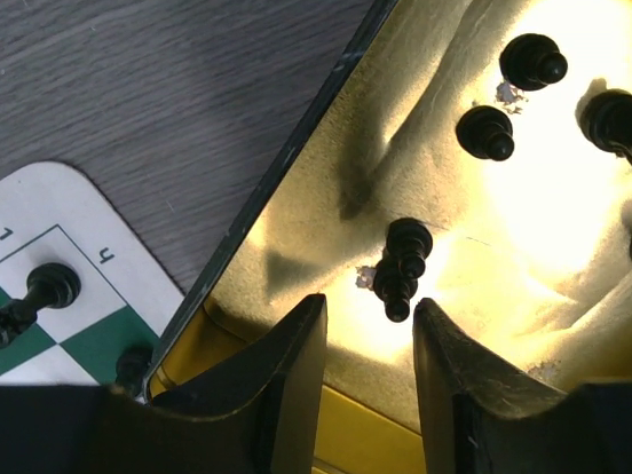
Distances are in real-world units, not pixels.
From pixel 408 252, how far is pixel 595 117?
0.234ft

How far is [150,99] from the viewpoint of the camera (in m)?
0.164

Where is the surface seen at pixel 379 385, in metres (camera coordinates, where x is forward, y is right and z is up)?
(0.196, 0.026, -0.059)

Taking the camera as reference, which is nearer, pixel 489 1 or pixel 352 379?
pixel 489 1

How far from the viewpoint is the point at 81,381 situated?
214 millimetres

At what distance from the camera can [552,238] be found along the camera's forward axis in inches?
6.43

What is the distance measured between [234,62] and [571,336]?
0.154 meters

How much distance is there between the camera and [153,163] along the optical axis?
17.3cm

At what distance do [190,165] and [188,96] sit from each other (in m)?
0.022

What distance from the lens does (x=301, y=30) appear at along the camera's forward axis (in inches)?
5.92

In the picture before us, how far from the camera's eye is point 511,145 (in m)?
0.131

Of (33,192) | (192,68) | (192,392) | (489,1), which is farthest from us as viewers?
(33,192)

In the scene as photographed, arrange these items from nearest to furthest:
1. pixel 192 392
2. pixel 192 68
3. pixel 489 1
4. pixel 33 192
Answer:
pixel 192 392
pixel 489 1
pixel 192 68
pixel 33 192

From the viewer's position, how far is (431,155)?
0.157m

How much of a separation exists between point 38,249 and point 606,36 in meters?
0.202

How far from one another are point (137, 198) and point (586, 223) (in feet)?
0.507

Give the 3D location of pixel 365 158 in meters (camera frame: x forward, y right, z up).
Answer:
(0.161, 0.017, 0.025)

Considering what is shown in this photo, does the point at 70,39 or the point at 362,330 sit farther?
the point at 362,330

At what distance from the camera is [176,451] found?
0.048 m

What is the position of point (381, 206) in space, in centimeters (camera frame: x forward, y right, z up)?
(16.7, 2.3, 1.0)

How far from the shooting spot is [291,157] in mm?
111

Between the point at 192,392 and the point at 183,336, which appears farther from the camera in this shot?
the point at 183,336
